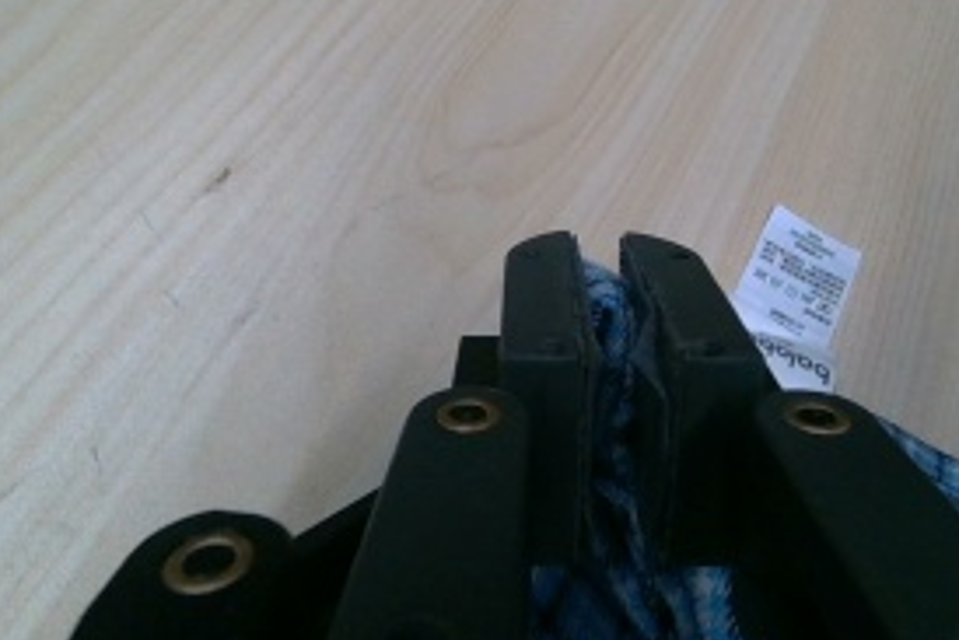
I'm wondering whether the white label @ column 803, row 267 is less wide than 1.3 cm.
nope

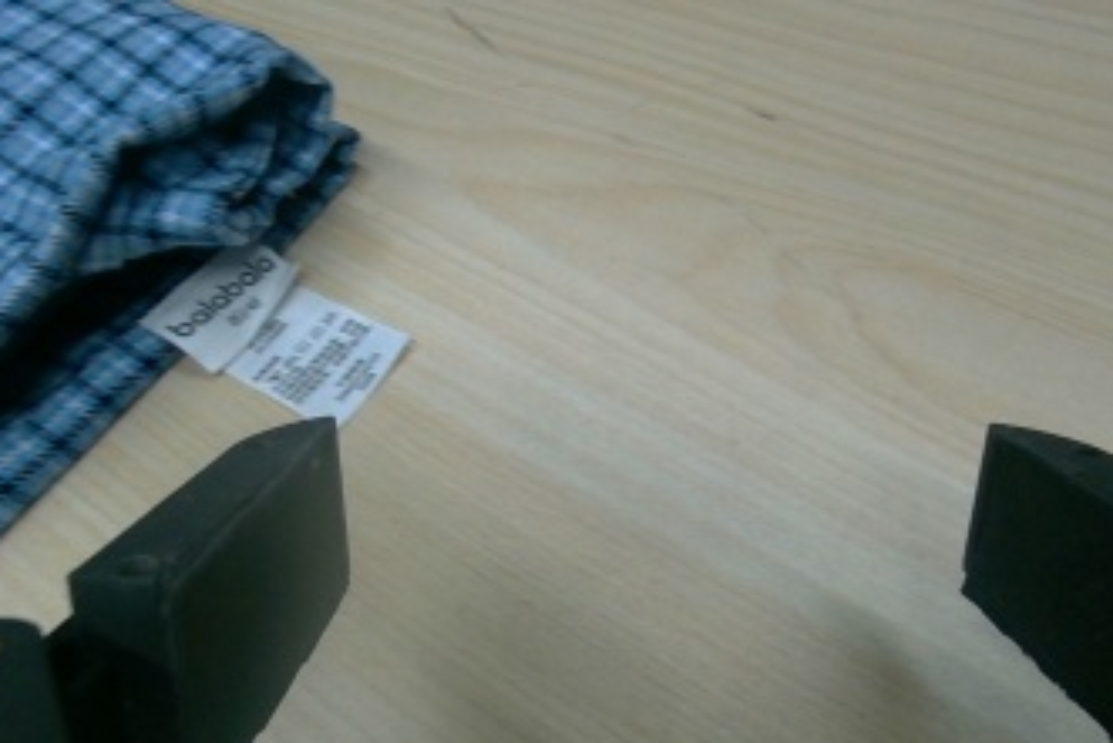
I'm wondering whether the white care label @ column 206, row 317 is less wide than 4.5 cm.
yep

